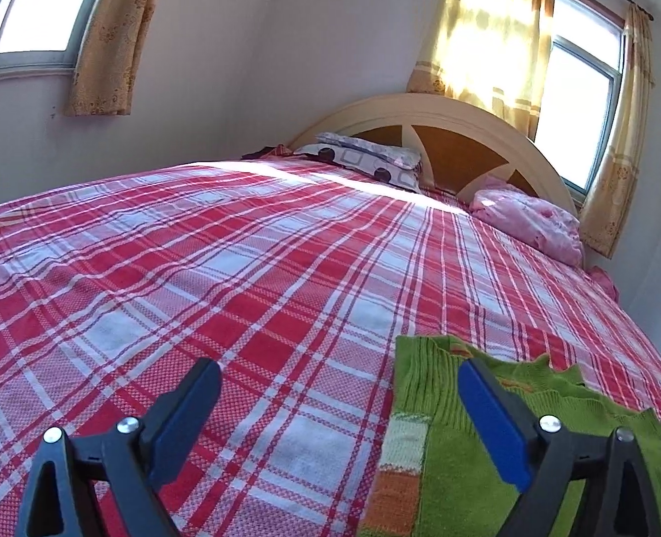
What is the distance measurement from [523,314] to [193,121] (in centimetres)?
179.6

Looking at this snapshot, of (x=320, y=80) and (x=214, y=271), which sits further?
(x=320, y=80)

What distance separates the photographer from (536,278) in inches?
23.82

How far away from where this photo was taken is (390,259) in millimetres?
450

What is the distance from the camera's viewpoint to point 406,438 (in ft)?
0.480

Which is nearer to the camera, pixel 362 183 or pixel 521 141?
pixel 362 183

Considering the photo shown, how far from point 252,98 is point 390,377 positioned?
2.036 metres

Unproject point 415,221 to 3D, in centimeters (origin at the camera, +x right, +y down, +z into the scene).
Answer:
(21.3, -12.0, 74.5)

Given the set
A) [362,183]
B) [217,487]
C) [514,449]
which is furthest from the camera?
[362,183]

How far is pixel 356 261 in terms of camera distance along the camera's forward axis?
0.402 m

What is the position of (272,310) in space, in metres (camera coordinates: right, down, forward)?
(-0.052, 0.037, 0.270)

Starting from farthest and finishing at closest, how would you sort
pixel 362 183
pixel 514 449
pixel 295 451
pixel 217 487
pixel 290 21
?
1. pixel 290 21
2. pixel 362 183
3. pixel 295 451
4. pixel 217 487
5. pixel 514 449

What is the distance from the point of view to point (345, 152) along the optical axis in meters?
1.336

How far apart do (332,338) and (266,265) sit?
12.6cm

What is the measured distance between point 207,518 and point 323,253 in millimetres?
334

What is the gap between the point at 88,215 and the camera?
1.058 ft

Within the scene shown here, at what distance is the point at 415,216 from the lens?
793 mm

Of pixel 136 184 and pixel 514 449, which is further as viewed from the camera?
pixel 136 184

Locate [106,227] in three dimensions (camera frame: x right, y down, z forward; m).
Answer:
(-0.287, -0.054, 0.312)

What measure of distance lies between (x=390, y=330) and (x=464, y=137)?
4.944 ft

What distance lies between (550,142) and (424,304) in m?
1.723

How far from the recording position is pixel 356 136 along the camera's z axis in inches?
63.38

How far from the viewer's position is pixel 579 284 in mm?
780
